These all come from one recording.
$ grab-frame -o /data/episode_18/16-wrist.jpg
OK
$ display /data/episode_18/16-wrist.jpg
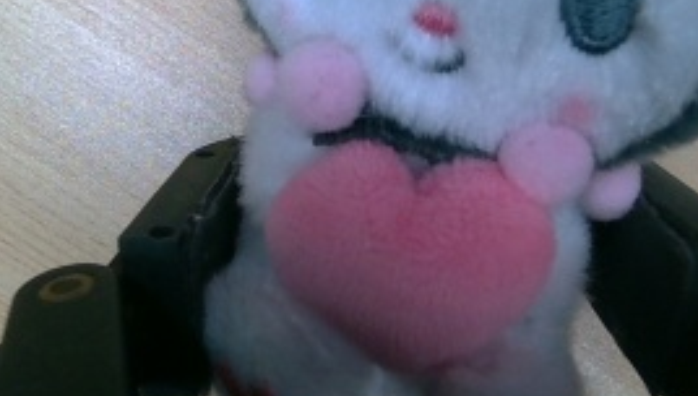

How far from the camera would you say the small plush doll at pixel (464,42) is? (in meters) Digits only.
0.057
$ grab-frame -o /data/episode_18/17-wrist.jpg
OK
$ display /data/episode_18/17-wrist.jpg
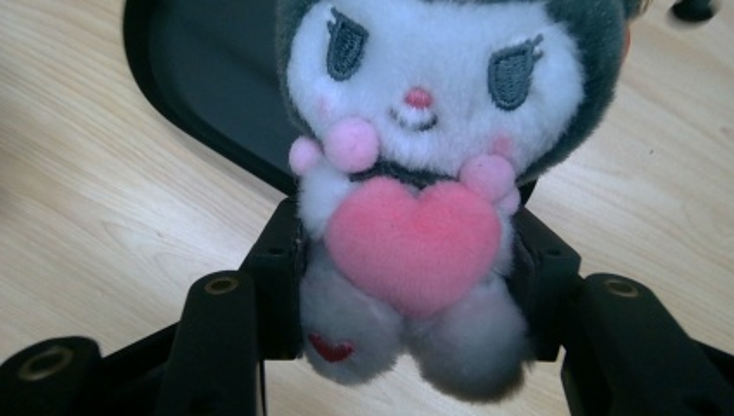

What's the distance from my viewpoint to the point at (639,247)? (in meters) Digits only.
0.270
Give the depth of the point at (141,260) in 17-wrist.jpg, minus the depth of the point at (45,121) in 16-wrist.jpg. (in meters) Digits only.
0.164
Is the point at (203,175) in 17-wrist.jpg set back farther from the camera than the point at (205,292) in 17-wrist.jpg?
Yes
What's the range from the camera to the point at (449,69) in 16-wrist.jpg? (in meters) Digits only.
0.059
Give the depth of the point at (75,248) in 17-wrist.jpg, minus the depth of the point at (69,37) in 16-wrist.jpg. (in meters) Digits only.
0.170
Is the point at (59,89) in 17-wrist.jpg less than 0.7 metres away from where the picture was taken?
Yes
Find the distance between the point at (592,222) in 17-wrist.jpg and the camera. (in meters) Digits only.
0.270
